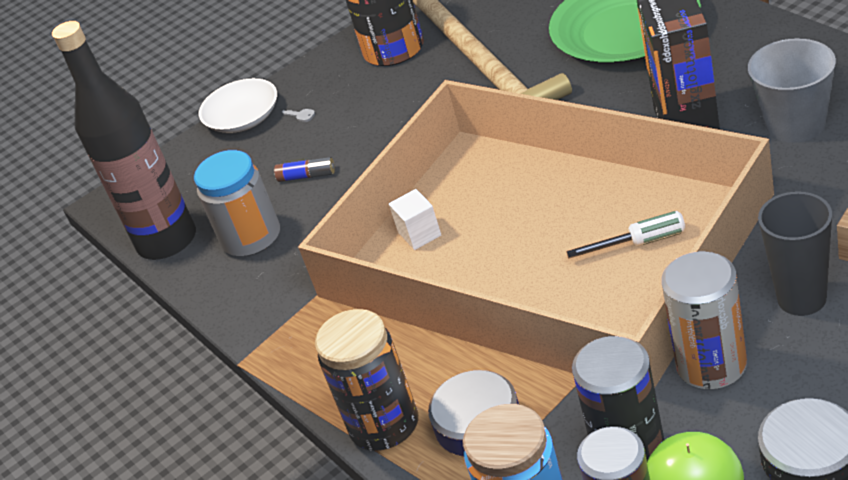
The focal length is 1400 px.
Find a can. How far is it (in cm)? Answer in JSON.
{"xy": [618, 389], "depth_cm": 117.6}
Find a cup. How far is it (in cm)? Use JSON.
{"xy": [798, 255], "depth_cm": 128.6}
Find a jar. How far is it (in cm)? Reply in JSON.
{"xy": [366, 379], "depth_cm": 127.6}
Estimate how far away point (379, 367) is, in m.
1.276
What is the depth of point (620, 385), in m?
1.176
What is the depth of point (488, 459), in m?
1.122
